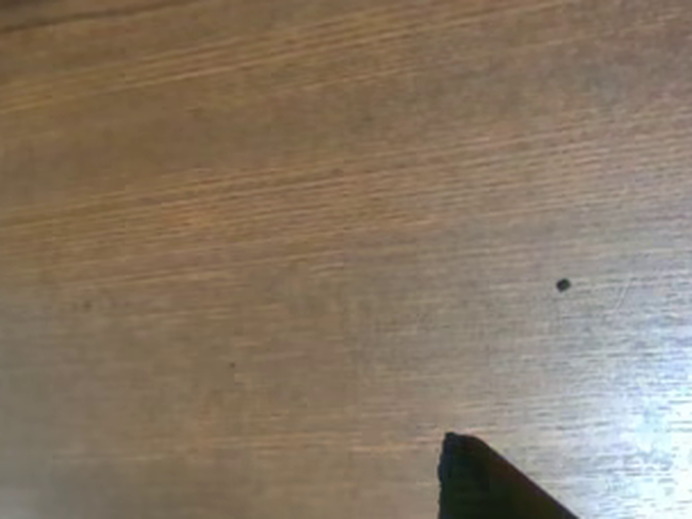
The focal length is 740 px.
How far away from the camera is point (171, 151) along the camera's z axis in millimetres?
274

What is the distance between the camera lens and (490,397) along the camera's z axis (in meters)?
0.29

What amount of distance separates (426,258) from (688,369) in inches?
3.78

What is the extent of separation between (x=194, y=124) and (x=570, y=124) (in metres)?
0.13

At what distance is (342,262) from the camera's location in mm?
282

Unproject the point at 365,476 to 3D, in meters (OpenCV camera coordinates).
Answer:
(0.006, 0.084, 0.301)

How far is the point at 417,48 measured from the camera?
10.40 inches

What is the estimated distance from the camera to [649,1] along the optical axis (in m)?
0.26

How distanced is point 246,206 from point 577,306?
12.2 cm

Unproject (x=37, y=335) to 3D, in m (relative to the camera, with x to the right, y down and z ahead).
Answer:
(-0.128, 0.032, 0.292)

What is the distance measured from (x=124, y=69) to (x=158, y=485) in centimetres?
17.1

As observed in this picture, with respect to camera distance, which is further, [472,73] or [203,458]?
[203,458]

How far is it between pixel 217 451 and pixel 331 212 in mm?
109

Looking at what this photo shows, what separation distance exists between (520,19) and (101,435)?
0.744ft

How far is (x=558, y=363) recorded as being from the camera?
11.36 inches

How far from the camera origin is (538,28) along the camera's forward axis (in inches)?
10.32

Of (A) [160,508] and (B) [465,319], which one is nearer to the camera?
(B) [465,319]

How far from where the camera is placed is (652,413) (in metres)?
0.29

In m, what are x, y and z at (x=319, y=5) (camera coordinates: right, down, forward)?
(-0.010, -0.090, 0.261)

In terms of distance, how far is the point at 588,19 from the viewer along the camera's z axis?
0.857 feet
